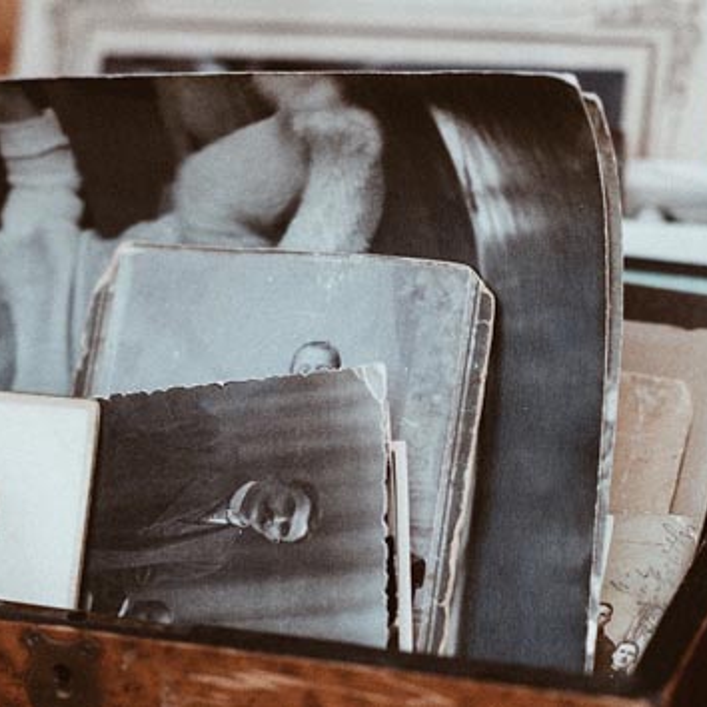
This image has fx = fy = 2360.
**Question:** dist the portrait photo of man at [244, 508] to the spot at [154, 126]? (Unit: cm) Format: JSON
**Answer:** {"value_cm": 10.4}

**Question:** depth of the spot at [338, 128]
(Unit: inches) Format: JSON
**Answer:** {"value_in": 23.6}

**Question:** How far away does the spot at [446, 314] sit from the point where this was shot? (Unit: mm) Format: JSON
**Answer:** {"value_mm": 587}

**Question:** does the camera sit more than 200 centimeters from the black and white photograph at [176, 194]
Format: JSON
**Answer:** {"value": false}

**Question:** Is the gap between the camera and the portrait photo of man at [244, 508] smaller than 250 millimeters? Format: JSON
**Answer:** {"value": false}

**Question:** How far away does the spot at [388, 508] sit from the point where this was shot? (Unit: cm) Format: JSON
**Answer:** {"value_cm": 57.7}

